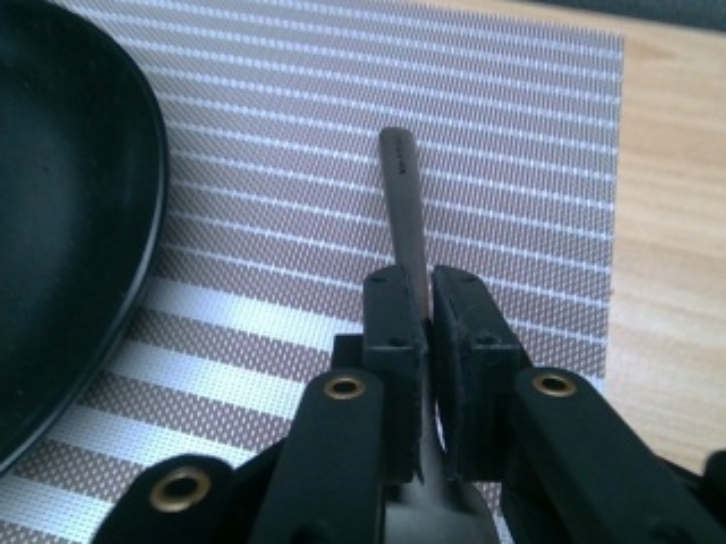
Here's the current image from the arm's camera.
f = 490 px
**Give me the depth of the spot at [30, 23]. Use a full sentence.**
Looking through the camera, the spot at [30, 23] is about 19.3 centimetres away.

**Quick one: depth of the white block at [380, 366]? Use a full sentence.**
I'd need a view that shows the white block, and this one doesn't.

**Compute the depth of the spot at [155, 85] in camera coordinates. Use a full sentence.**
The distance from the camera to the spot at [155, 85] is 20.8 centimetres.

